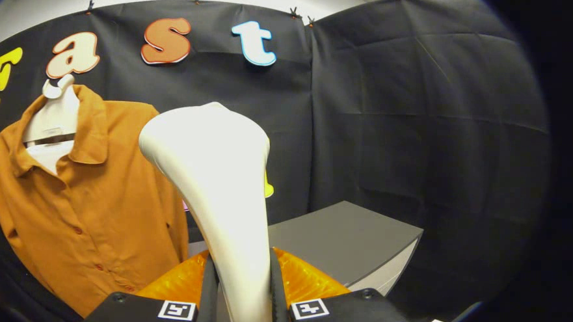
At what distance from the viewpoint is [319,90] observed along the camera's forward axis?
1089 mm

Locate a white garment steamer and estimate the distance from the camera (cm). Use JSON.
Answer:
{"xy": [220, 190], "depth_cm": 10.9}

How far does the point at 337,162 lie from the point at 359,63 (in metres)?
0.608

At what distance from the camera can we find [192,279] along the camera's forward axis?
0.286 ft

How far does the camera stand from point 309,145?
1.121 meters

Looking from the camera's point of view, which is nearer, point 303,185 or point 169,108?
point 169,108

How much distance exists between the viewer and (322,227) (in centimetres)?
55.1

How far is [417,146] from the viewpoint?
0.784 meters

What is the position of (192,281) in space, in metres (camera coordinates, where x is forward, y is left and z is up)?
(0.085, 0.044, -0.072)

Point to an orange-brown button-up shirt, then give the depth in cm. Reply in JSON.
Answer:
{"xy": [93, 209], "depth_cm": 23.4}

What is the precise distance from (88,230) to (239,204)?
34.0 cm

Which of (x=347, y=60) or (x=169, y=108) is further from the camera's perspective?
(x=347, y=60)

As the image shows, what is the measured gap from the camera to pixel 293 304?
68 mm

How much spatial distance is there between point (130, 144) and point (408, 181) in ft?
3.270

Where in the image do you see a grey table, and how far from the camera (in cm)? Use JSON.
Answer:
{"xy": [343, 242], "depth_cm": 46.5}

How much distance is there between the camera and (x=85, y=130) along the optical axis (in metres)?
0.216

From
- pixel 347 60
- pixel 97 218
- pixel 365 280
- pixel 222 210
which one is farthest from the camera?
pixel 347 60

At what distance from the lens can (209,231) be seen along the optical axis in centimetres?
10.6

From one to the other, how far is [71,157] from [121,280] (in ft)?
0.905

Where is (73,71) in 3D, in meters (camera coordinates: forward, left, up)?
(0.390, 0.722, 0.380)

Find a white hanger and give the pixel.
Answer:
(52, 115)
